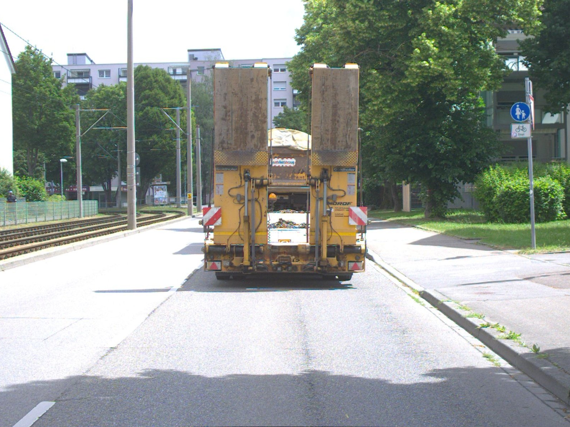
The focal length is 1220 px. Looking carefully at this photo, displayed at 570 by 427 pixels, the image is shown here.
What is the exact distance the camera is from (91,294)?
18.1m

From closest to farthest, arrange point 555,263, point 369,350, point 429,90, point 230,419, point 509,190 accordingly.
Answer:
1. point 230,419
2. point 369,350
3. point 555,263
4. point 509,190
5. point 429,90

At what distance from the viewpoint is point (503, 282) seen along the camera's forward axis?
19149 millimetres

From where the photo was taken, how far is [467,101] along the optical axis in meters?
54.6

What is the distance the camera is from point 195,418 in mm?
8190

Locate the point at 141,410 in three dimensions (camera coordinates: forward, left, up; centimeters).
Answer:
(848, 100, -136)

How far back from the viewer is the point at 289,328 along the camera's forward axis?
44.3 ft

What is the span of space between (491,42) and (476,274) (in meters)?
33.3

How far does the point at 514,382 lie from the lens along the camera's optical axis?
9.88m

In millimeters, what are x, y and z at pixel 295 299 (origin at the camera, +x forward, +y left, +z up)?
(17512, -145, -1226)

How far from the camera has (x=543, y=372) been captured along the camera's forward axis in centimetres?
993

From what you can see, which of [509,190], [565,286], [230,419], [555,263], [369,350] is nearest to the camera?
[230,419]

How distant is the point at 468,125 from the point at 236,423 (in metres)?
44.0

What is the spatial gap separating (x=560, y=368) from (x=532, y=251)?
1626 centimetres

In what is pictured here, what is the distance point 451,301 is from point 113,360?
631 cm

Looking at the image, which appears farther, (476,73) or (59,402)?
(476,73)

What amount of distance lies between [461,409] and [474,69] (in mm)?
41102

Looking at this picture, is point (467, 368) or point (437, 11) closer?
point (467, 368)

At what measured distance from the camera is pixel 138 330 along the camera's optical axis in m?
13.3

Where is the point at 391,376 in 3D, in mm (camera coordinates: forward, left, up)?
(10261, -895, -1360)

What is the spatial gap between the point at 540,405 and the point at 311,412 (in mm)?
1680

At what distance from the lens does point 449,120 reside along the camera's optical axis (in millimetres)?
50609

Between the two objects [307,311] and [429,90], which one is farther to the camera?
[429,90]
